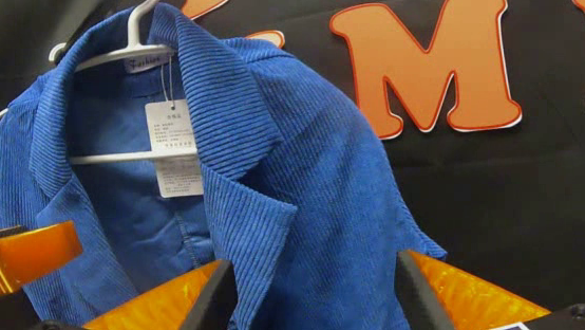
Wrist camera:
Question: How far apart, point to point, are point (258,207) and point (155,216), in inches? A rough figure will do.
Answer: In the real scene, point (258,207) and point (155,216) are separated by 6 in, point to point.

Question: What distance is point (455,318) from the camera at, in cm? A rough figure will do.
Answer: The z-distance from the camera to point (455,318) is 9 cm.

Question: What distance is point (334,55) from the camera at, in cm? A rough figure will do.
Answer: Along the camera's viewing axis, point (334,55) is 68 cm out.

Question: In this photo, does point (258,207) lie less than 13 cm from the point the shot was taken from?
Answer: Nope

